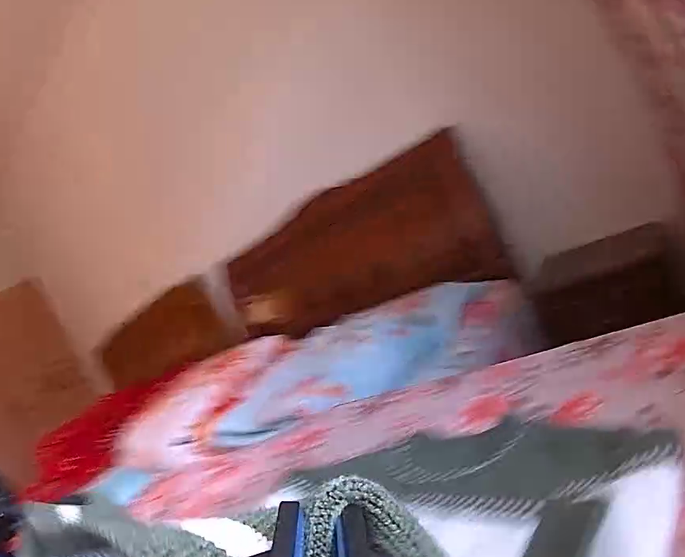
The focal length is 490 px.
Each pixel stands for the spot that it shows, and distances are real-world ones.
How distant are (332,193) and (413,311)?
806 millimetres

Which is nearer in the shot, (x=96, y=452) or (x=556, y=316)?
(x=556, y=316)

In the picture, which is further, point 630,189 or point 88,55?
point 88,55

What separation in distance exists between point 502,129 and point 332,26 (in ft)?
2.676

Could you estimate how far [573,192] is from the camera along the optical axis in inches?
65.40

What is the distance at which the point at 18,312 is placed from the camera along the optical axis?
396.4cm

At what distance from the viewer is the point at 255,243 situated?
2551 millimetres

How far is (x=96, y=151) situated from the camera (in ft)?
9.834

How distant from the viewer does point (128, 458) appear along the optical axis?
159.7 centimetres

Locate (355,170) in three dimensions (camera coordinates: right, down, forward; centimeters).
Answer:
(5.9, -47.4, 211.0)

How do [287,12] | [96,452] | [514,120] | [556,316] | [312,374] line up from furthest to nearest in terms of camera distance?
1. [96,452]
2. [287,12]
3. [514,120]
4. [556,316]
5. [312,374]

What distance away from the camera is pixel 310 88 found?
2064 millimetres

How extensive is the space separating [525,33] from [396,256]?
1.048 m

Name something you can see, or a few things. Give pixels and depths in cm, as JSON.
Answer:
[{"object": "nightstand", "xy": [601, 290], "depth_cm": 137.7}, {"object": "red blanket", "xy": [89, 433], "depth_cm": 239.2}]

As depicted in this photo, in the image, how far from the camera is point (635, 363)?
1.337 ft

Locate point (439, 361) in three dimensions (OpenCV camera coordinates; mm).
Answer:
(269, 224, 1325)

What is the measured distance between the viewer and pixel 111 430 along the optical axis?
244.6 cm

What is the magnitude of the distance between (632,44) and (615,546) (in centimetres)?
120.1
